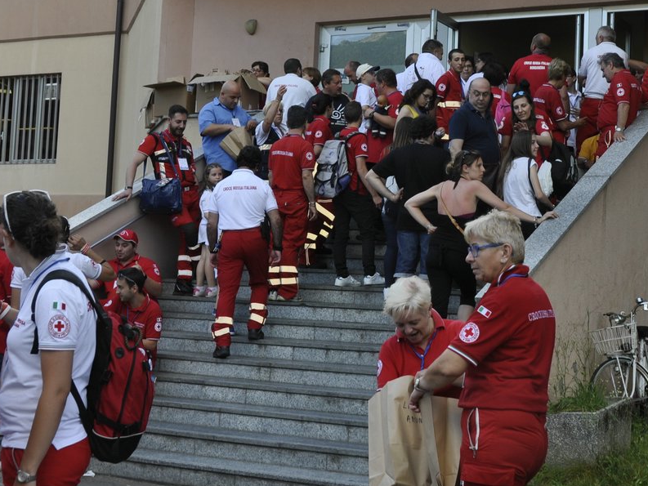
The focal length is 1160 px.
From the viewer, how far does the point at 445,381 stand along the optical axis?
16.2 feet

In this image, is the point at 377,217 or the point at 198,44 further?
the point at 198,44

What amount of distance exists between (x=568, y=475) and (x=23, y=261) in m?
4.94

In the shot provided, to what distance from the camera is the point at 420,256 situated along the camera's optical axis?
10.3 m

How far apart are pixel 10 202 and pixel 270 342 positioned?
640cm

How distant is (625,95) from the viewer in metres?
11.2

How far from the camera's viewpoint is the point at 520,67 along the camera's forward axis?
12.5m

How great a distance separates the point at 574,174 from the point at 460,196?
2.93 meters

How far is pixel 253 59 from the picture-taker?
57.6 ft

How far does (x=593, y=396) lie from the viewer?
355 inches

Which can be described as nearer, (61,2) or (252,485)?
(252,485)

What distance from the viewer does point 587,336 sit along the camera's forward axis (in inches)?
382

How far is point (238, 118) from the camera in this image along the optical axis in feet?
45.3

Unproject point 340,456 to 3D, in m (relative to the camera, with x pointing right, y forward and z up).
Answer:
(0.13, 8.88, -1.61)

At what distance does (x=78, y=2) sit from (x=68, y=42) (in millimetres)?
681

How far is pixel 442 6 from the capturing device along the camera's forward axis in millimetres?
16036

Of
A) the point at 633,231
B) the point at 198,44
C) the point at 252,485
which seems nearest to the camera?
the point at 252,485

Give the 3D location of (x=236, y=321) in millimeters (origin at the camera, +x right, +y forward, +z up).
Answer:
(-850, 11615, -768)

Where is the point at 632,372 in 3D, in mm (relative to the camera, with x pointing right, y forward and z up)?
(2548, 9468, -1070)

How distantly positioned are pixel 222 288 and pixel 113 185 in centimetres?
909

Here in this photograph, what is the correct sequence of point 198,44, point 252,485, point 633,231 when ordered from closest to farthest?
point 252,485
point 633,231
point 198,44

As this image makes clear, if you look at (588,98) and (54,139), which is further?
(54,139)

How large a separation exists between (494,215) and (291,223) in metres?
6.28
